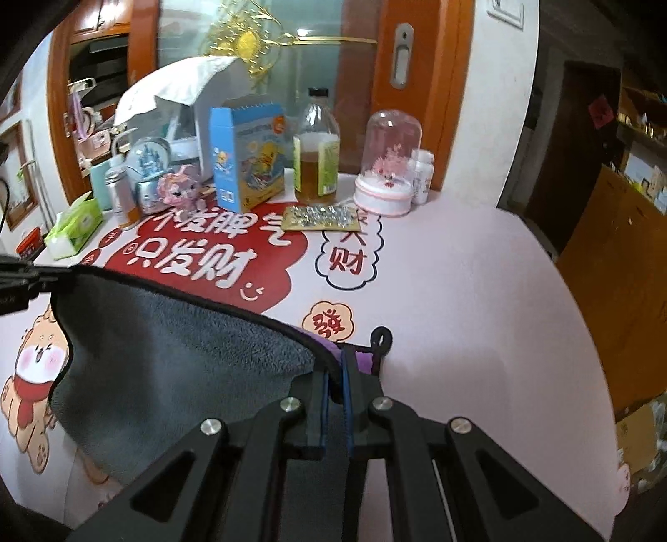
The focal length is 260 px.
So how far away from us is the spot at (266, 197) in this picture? 42.5cm
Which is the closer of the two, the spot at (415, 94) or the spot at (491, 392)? the spot at (491, 392)
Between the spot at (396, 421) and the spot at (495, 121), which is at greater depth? the spot at (495, 121)
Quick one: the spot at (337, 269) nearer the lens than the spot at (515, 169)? yes
